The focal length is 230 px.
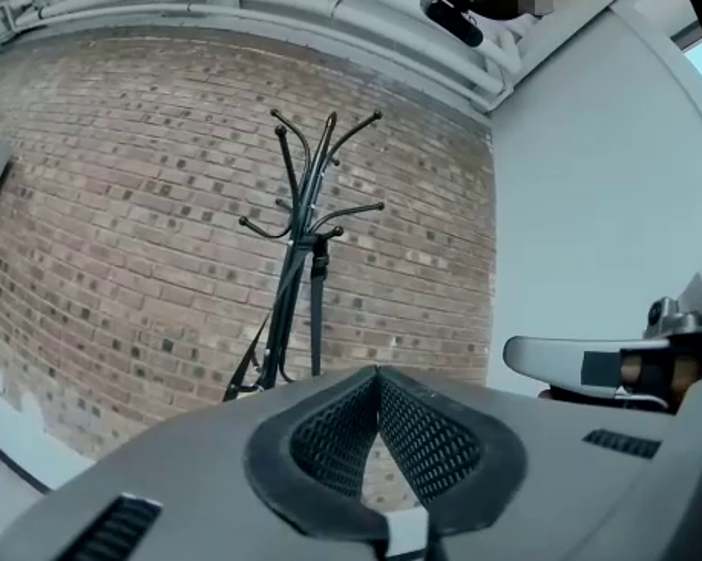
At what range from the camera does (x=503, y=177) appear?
1.082m

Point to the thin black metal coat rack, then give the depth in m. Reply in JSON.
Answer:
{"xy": [308, 249], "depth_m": 0.498}

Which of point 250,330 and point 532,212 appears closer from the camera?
point 250,330

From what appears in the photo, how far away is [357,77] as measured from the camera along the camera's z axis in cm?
97.8

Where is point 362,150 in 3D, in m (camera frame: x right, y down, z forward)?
(0.043, -0.575, 0.931)

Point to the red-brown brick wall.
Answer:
(114,216)

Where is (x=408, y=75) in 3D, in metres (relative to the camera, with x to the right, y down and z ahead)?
(0.325, -1.240, 1.063)

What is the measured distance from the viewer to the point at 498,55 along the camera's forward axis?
2.244ft

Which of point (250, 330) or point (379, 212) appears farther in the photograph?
point (379, 212)

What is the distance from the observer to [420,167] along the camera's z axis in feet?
3.289

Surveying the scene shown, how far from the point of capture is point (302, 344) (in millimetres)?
798

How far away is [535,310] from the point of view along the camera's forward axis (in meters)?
0.821

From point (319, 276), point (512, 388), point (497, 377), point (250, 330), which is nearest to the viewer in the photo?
point (319, 276)

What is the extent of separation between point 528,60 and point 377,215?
1.360 meters

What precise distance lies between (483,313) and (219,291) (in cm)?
111.6

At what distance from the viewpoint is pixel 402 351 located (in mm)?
885

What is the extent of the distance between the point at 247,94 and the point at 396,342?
1262mm

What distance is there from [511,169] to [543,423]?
145.9 cm

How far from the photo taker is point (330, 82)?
0.931 m
